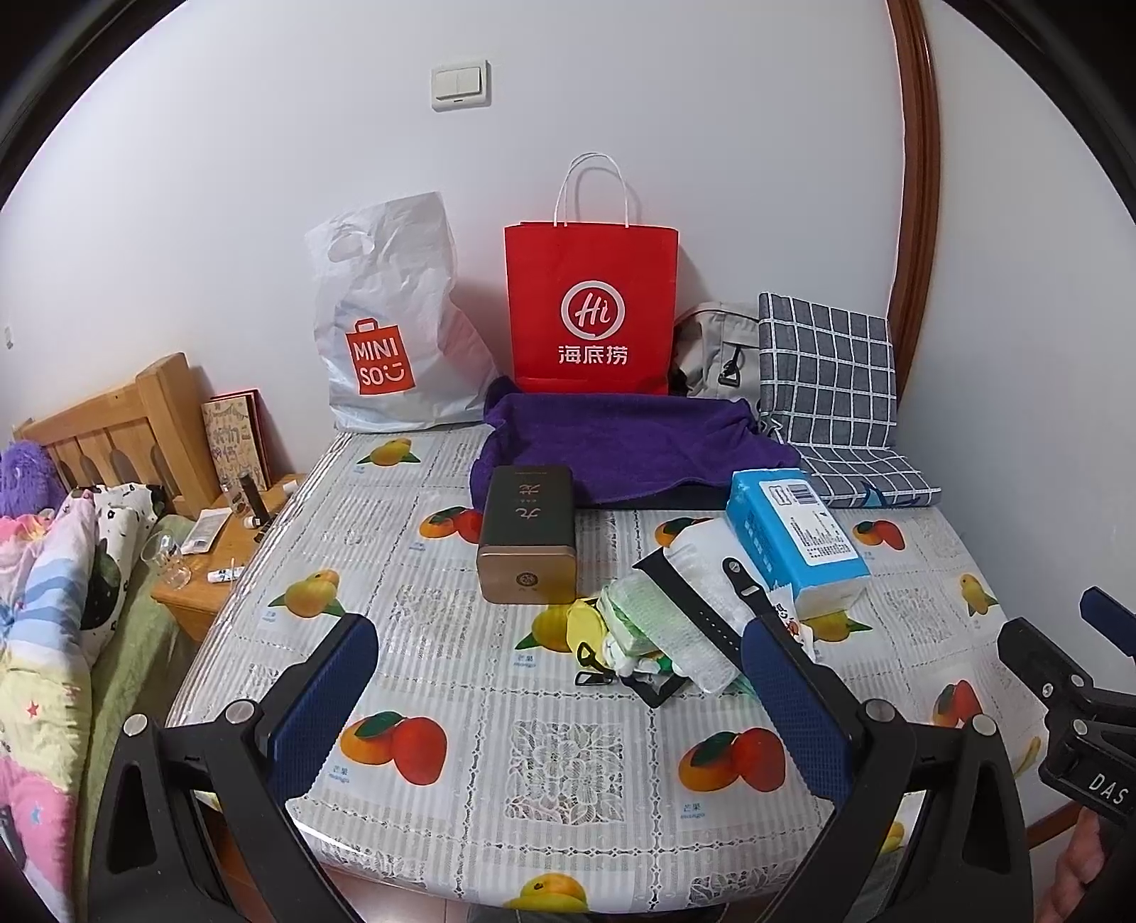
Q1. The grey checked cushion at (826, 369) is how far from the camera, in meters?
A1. about 0.53 meters

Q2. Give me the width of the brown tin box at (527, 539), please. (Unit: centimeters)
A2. about 8 centimeters

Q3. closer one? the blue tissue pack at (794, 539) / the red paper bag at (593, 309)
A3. the blue tissue pack

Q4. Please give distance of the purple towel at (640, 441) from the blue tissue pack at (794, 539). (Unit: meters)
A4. about 0.27 meters

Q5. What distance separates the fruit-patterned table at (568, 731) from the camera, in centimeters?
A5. about 28 centimeters

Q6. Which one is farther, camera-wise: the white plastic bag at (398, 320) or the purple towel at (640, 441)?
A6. the purple towel

